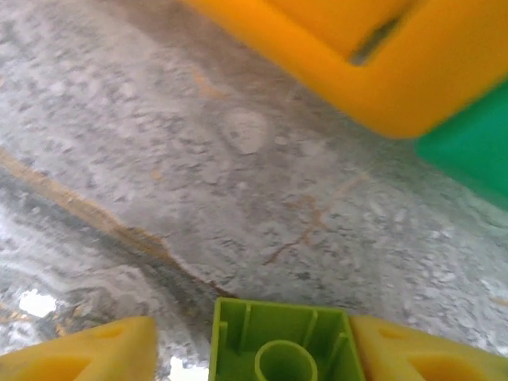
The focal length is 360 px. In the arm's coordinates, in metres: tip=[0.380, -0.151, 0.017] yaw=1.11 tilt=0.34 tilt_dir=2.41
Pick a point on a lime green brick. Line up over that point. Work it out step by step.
Lime green brick: pixel (281, 368)
Going straight down, the gripper lands at: (249, 335)
Gap right in the picture ≈ 0.006 m
Gap up in the picture ≈ 0.000 m
Picture right, in the arm's axes = (cos(yaw), sin(yaw)) = (cos(1.11), sin(1.11)) = (0.445, 0.896)
Picture up, in the arm's axes = (-sin(yaw), cos(yaw)) = (-0.896, 0.445)
Move = gap right × picture right + gap up × picture up = 0.006 × (0.445, 0.896) + 0.000 × (-0.896, 0.445) = (0.003, 0.005) m
New position = tip + move = (0.380, -0.151) + (0.003, 0.005) = (0.383, -0.146) m
Distance to move = √(0.003² + 0.005²) = 0.006 m
Lined up to begin with (within 0.02 m)? 0.006 < 0.02, so yes
